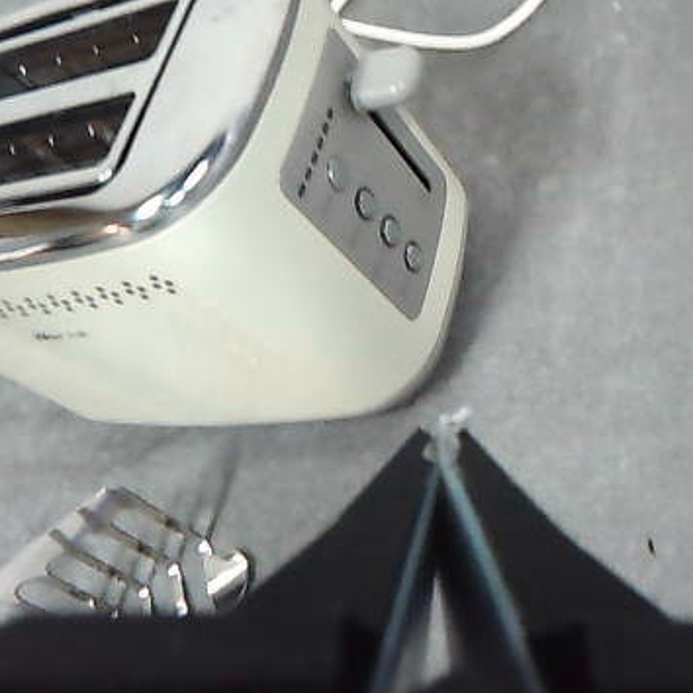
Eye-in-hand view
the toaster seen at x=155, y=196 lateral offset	9.7 cm to the left
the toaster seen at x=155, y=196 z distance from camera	29.2 cm
